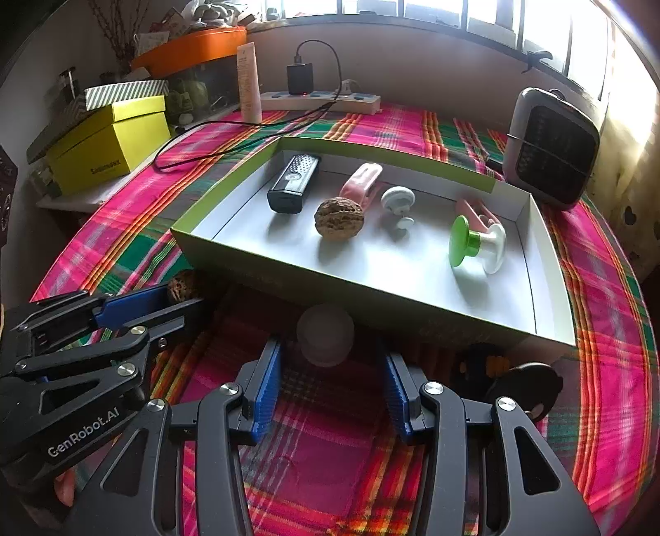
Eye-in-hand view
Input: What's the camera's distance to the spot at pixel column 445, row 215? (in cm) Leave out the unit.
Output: 18.7
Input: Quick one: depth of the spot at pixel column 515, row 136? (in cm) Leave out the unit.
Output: 19.0
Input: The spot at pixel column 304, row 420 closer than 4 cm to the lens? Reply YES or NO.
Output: NO
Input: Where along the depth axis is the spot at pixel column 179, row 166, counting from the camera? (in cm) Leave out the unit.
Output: 27.0
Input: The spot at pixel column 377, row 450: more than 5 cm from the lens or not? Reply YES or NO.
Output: YES
